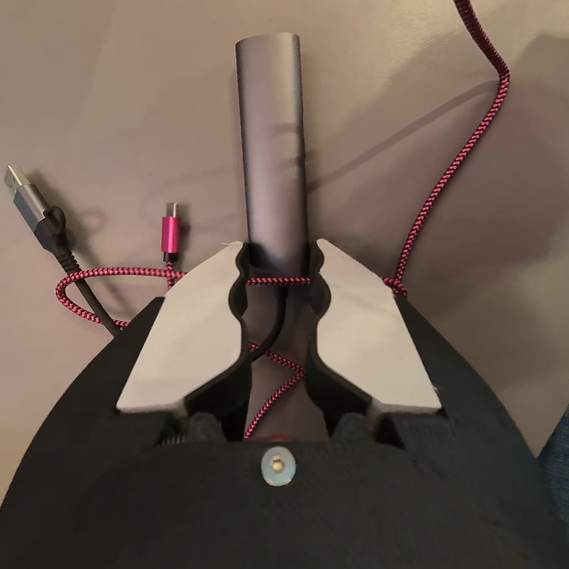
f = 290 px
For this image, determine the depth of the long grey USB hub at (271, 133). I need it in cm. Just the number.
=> 12
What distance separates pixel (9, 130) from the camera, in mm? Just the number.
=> 136
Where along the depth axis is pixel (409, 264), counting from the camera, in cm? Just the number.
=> 15
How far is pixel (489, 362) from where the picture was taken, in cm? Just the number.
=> 15
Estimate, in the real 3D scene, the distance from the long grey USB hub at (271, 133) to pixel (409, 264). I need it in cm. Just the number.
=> 9
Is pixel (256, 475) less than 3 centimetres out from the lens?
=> no
